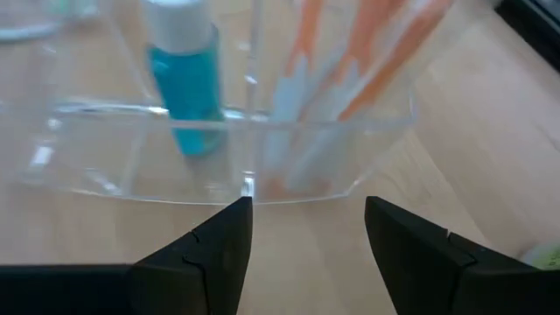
- If the gripper moves 2 in forward, will its fingertips overshoot the white cap at (178, 20)? Answer yes or no.
- yes
- Tell me: right or left, which way does the white cap at (178, 20) have to move to be centred across the width of the photo?
- right
- Toward which side of the photo does the small blue bottle at (184, 57) have to be moved to sit in line with the gripper?
- right
- Considering only down and up in the image, which one backs the gripper off from the white cap at (178, 20)?
- down
